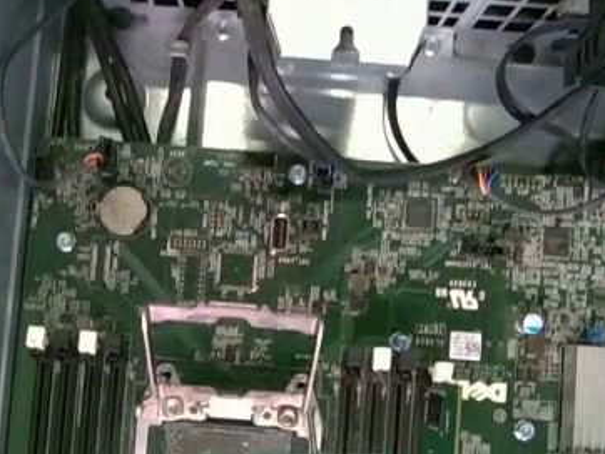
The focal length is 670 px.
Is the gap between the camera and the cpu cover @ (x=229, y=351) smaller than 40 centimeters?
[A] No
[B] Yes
B
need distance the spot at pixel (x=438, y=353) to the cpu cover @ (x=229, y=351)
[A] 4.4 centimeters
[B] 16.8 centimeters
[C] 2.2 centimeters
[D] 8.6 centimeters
D
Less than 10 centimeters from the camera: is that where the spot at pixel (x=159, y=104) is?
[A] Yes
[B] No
B
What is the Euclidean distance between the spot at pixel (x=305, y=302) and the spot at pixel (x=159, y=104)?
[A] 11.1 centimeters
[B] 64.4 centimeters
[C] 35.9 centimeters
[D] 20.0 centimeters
A
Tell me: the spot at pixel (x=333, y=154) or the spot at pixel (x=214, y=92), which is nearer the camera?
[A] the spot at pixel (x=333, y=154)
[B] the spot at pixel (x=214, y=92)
A
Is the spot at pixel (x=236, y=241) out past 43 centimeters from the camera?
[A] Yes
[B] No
B
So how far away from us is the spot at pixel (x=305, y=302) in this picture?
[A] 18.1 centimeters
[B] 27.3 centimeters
B
